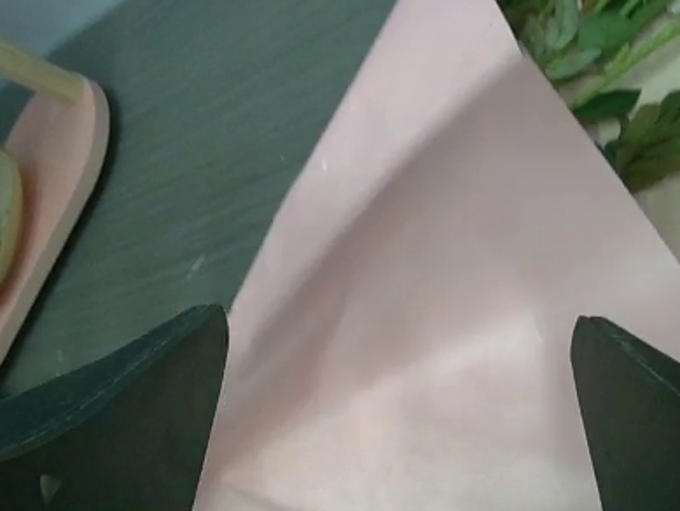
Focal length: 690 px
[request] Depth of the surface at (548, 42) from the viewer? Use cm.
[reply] The distance between the lens and the surface at (548, 42) is 35.0 centimetres.
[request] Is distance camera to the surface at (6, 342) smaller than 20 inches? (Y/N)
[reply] N
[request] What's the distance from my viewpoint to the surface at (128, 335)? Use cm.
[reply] Seen from the camera, the surface at (128, 335) lies at a depth of 57.6 centimetres.
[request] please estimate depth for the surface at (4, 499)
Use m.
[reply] Relative to the camera, the surface at (4, 499) sits at a depth of 0.074 metres.
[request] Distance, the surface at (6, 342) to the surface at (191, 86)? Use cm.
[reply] Going straight from the surface at (6, 342) to the surface at (191, 86) covers 29.6 centimetres.
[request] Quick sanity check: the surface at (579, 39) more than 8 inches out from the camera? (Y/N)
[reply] Y
